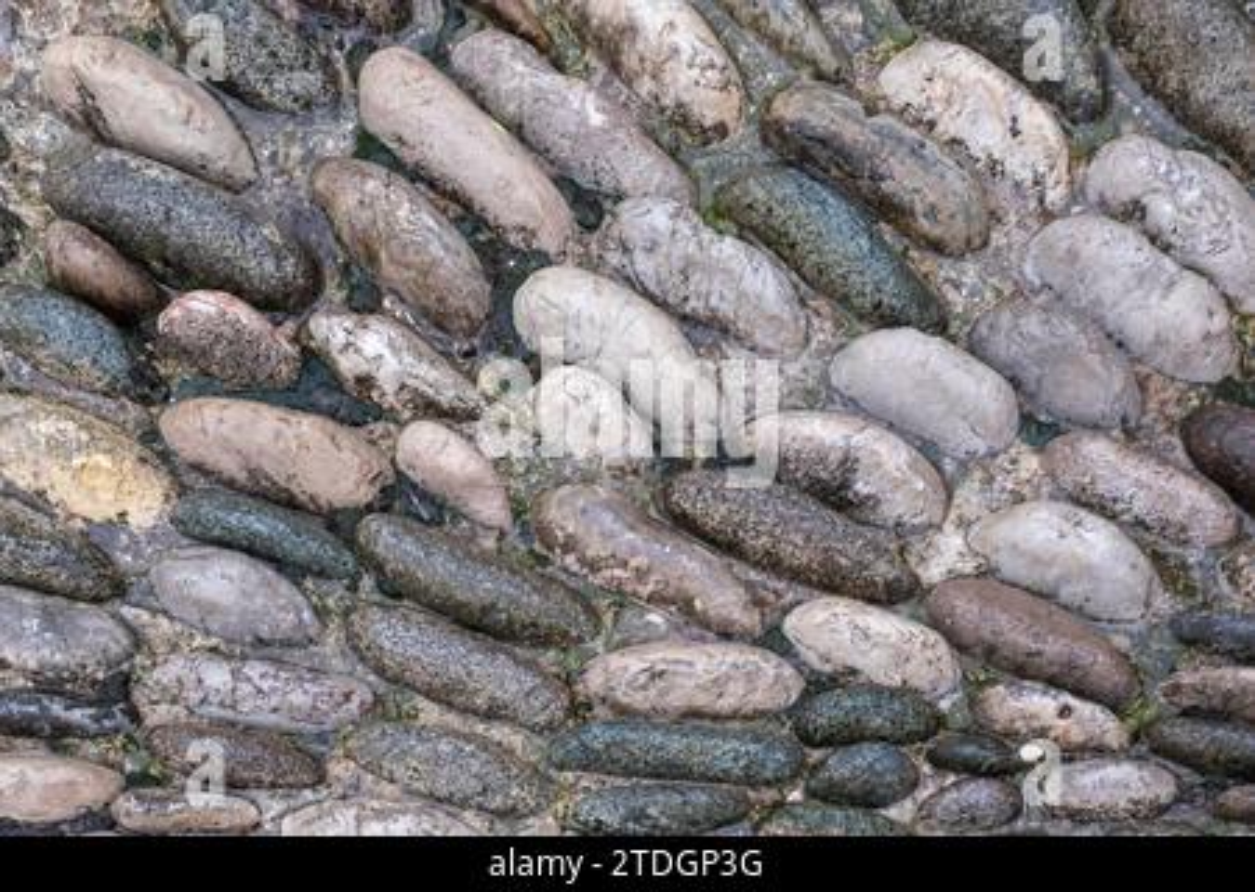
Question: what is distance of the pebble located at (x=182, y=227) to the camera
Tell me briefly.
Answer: Roughly 947 millimeters from the viewpoint.

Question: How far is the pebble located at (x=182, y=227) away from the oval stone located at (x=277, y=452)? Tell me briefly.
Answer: Estimated: 97 millimeters.

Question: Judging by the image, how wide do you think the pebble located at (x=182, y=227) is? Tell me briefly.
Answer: Approximately 42 millimeters.

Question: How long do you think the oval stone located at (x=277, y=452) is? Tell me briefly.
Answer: Somewhere around 95 millimeters.

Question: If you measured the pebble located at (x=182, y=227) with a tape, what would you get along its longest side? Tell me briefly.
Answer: Roughly 115 millimeters.

